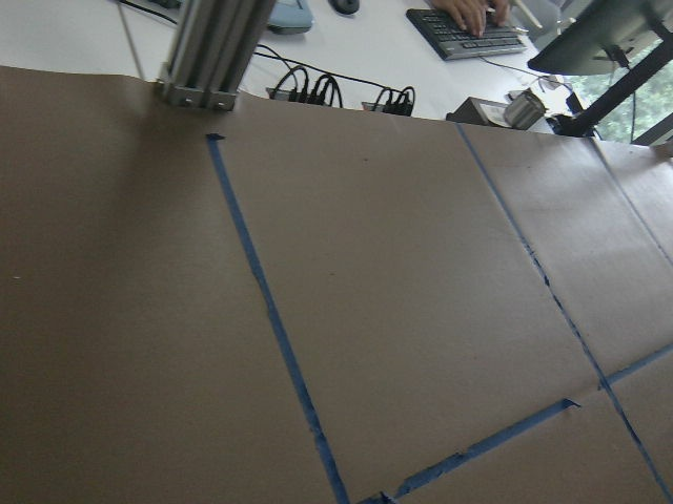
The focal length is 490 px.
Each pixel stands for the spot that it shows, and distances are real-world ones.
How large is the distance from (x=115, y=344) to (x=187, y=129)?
0.705 ft

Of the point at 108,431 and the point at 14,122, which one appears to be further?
the point at 14,122

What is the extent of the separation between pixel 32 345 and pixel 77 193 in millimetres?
121

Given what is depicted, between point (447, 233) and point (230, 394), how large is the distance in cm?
33.0

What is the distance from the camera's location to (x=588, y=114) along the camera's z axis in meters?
1.093

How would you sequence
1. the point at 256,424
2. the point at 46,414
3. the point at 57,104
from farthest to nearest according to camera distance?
the point at 57,104 → the point at 256,424 → the point at 46,414

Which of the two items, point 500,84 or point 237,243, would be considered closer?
point 237,243

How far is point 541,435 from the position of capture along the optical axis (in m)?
0.485

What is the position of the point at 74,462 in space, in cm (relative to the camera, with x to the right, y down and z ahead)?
(-15.2, 12.0, 28.1)

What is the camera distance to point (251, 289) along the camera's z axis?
400mm

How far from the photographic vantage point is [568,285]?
2.144 feet

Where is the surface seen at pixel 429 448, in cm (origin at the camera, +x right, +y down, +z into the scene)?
(7.8, 16.3, 41.0)

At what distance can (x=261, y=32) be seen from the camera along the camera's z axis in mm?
416

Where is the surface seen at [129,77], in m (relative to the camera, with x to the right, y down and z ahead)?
(-0.188, -0.161, 0.443)

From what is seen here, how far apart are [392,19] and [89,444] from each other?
1.013m

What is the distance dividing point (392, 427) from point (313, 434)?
74 mm

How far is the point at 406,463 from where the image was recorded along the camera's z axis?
39.2 centimetres

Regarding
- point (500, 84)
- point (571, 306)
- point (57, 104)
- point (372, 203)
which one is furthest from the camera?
point (500, 84)

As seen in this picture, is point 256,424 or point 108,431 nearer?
point 108,431

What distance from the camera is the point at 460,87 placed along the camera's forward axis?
1.035 metres

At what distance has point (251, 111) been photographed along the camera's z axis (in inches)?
19.92

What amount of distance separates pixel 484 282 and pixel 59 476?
44.4 centimetres

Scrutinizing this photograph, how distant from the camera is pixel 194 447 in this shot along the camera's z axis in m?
0.318
